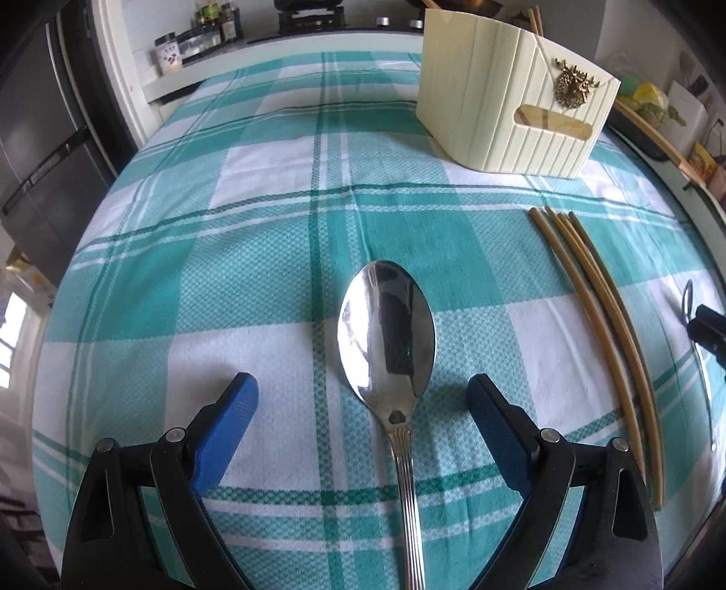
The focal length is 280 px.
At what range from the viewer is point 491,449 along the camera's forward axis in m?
0.083

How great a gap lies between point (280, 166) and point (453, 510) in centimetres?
23.9

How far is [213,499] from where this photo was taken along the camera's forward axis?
86mm

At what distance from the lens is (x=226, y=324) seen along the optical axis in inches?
5.06

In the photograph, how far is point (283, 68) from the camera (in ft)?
1.234

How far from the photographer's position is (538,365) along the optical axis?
11.7cm

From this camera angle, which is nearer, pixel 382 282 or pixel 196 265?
pixel 382 282

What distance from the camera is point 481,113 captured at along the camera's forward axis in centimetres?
15.2

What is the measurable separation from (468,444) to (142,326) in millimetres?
181

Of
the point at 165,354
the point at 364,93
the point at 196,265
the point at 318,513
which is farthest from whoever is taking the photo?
the point at 364,93

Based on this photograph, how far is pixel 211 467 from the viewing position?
2.61 inches

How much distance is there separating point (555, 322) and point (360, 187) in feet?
0.485

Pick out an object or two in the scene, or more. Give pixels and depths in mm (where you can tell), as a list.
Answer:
- shiny ribbed-handle spoon (388, 327): 112 mm
- dark fridge (41, 135)
- cream ribbed utensil holder (512, 95): 130 mm

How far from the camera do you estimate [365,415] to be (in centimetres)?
10.8

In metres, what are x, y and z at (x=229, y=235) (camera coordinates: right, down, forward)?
(-0.082, -0.040, 0.157)

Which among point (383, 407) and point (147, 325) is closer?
point (383, 407)

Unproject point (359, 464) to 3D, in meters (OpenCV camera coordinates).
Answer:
(0.000, 0.065, 0.098)

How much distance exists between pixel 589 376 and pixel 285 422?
0.157m
